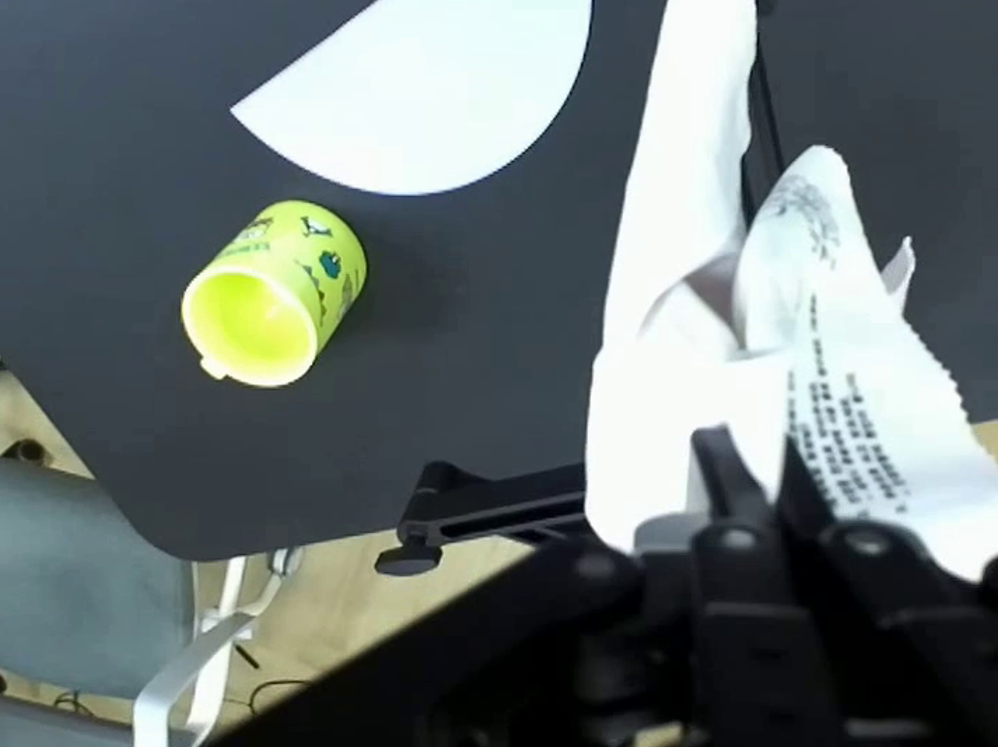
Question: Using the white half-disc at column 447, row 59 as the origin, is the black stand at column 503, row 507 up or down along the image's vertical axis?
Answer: down

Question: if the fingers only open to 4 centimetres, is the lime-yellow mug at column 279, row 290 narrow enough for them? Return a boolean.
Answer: False

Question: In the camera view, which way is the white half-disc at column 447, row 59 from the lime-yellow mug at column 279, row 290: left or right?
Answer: right

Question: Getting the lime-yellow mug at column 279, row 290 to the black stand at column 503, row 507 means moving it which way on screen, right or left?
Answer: right

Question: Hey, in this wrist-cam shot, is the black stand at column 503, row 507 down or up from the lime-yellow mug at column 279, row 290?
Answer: down

